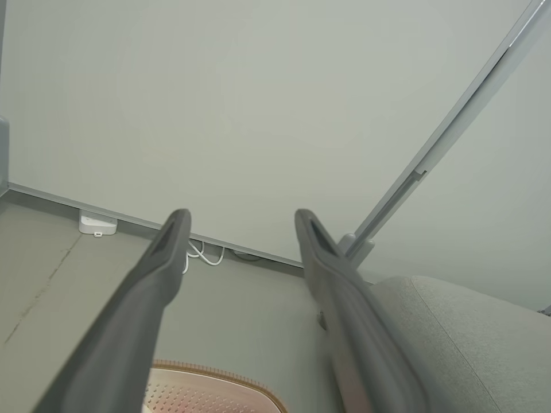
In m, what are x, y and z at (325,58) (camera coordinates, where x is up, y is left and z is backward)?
(0.318, -0.107, -0.593)

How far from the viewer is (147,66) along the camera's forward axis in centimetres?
53.7

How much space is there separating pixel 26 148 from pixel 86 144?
14.1 centimetres

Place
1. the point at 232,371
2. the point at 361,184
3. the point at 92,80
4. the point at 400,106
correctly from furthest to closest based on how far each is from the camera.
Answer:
the point at 361,184 > the point at 400,106 > the point at 232,371 > the point at 92,80

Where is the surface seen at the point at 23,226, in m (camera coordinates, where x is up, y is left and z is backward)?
(-0.052, 0.623, -0.627)

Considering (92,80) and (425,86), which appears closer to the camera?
(92,80)

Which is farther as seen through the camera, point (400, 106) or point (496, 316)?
point (400, 106)

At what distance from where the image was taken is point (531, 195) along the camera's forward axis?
93.2 cm

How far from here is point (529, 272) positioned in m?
1.184

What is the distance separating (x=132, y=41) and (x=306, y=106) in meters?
0.388

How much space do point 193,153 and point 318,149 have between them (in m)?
0.313

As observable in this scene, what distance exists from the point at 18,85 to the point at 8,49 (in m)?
0.068

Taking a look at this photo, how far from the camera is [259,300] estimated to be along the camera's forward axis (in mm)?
818

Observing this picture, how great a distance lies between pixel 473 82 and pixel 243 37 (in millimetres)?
560

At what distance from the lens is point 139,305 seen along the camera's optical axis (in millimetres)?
66

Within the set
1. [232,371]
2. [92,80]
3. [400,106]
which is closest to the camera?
[92,80]

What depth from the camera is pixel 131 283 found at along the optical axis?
7.1 cm

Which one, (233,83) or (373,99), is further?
(373,99)

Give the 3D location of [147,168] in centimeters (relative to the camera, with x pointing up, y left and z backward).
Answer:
(9.4, 31.2, -65.8)

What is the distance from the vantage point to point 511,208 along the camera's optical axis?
0.949m

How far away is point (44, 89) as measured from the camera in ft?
1.711

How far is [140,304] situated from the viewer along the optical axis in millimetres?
66

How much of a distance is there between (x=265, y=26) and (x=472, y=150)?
25.51 inches
